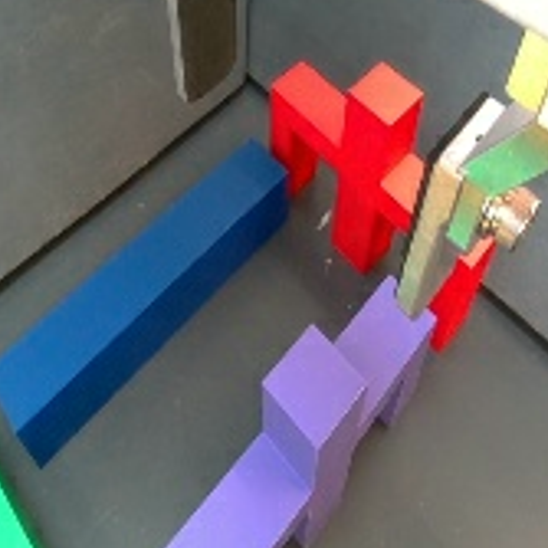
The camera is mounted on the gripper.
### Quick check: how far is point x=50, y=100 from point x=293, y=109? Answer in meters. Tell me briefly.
Around 0.166 meters.

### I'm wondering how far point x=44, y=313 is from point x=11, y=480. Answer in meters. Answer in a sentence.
The distance is about 0.083 meters.

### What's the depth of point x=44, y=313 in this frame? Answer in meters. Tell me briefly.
Roughly 0.332 meters.

